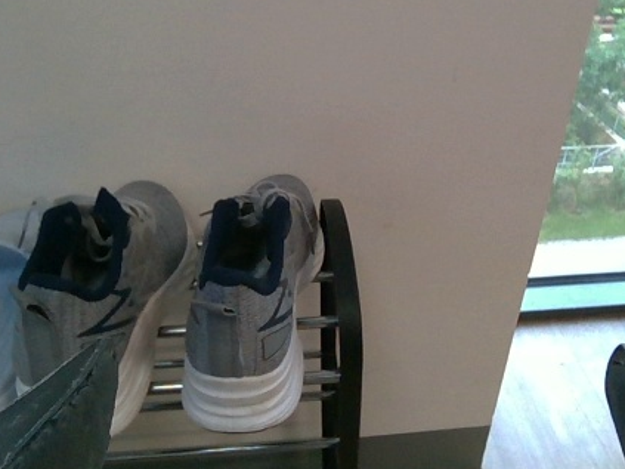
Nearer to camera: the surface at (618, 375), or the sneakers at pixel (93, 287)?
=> surface at (618, 375)
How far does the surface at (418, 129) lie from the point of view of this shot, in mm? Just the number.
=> 595
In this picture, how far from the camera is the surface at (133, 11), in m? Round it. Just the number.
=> 0.51
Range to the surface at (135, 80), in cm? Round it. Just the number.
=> 54
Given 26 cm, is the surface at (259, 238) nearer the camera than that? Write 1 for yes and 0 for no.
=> 0
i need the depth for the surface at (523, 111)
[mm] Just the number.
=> 596
